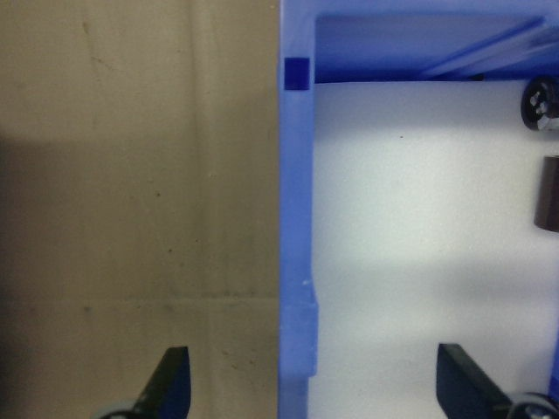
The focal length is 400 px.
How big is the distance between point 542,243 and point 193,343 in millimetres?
259

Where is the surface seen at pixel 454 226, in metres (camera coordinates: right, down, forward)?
(0.119, 0.012, 0.279)

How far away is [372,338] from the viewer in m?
0.295

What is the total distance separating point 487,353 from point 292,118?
10.30 inches

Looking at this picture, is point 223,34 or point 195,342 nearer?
point 223,34

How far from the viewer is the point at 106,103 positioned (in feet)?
0.870

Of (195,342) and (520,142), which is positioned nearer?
(520,142)

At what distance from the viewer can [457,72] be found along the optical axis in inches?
9.64

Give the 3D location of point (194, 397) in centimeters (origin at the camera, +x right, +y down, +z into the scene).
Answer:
(-6.7, 14.3, 30.6)

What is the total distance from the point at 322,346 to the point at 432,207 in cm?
12.7

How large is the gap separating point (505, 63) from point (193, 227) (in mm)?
214

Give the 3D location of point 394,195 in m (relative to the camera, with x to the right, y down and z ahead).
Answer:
(0.076, -0.009, 0.275)

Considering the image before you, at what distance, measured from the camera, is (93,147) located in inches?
10.65

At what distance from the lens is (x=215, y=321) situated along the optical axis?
0.294 meters

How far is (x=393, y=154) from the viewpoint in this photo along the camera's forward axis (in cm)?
27.0

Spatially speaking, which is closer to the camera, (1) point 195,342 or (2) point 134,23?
(2) point 134,23

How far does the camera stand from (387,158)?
0.270m

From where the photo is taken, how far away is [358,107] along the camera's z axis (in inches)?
10.40

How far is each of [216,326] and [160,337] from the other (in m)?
0.042

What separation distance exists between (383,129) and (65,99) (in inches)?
8.29

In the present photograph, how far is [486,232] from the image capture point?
280 mm
